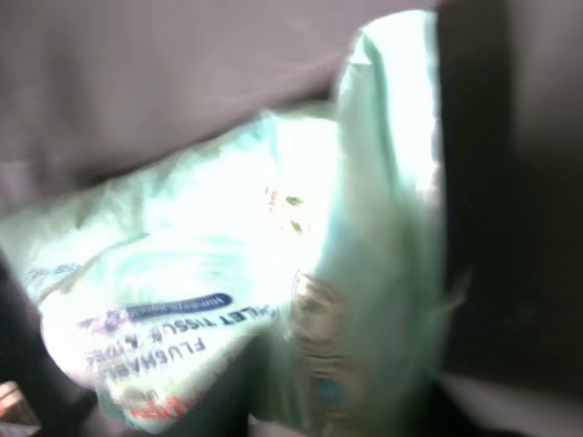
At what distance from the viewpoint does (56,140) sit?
12.0 cm

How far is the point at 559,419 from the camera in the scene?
83 millimetres

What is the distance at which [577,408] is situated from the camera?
8.0 centimetres

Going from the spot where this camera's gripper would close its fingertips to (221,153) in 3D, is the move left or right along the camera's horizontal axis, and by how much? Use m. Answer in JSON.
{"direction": "left", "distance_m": 0.022}

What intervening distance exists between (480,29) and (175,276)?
0.084 meters

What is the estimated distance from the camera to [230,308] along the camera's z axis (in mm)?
94

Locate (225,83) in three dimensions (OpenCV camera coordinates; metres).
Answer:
(-0.014, -0.030, 0.088)

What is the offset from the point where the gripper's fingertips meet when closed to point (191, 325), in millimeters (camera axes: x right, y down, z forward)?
(-31, -7, 4)

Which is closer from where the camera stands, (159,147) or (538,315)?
(538,315)

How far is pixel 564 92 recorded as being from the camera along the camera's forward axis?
6.1 cm

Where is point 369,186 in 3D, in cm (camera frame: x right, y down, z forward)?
(1.5, -0.6, 7.6)

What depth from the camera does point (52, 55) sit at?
107 millimetres

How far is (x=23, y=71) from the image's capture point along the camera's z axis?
114 millimetres

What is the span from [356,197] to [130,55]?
0.065 metres

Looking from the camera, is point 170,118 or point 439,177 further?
point 170,118

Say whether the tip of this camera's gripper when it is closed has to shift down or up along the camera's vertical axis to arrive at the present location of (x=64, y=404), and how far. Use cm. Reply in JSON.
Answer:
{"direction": "down", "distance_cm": 4.5}

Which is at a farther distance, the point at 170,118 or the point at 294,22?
the point at 170,118

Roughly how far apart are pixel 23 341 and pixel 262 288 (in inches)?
4.98

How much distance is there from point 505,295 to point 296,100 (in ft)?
0.194

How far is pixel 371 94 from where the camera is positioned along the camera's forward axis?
7.3 cm

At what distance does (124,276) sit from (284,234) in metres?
0.050

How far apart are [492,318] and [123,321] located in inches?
3.64

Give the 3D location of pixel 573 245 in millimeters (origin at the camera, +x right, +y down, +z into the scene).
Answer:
(53, 5, 70)

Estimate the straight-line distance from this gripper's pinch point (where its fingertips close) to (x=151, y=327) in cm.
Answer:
4.4

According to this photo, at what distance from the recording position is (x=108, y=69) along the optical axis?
0.101 metres
